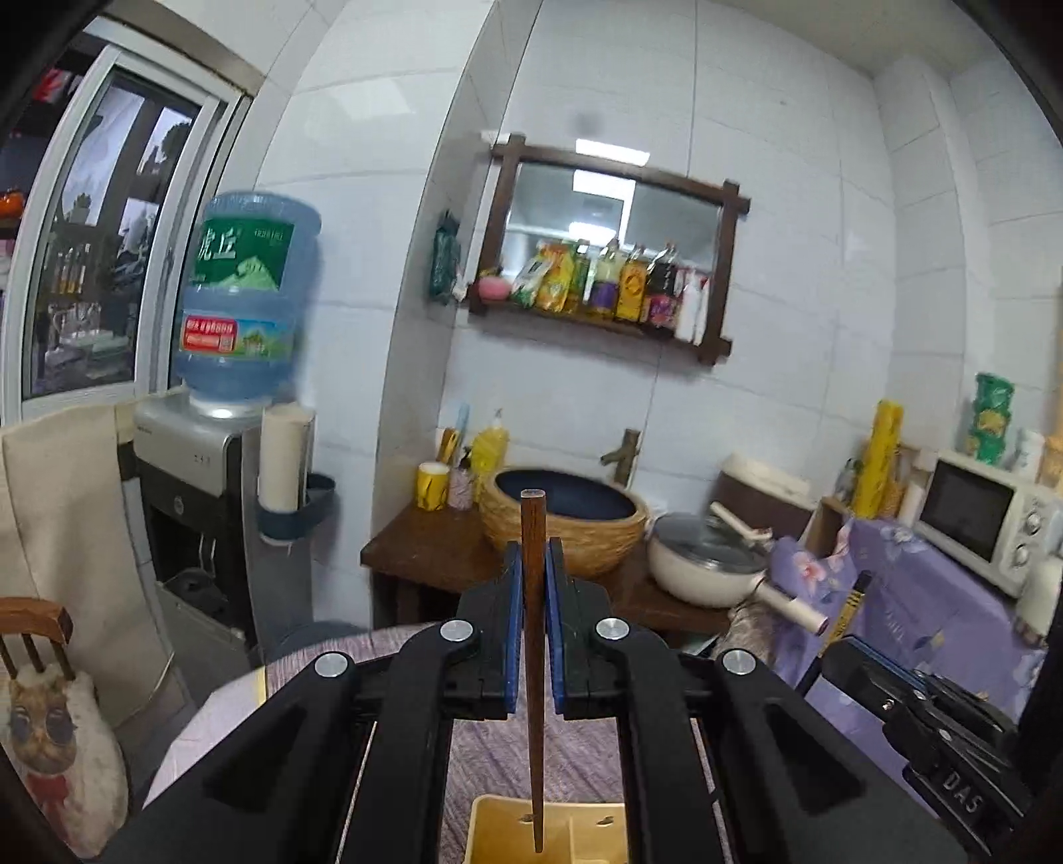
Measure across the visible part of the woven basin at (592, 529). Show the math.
True size: about 33.5 cm
Edges: (481, 495), (636, 543)
Size in the image = sqrt((636 - 481)^2 + (543 - 495)^2) = 162 px
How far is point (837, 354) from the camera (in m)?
1.021
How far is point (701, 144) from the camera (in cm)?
92.6
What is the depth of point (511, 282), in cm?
104.6
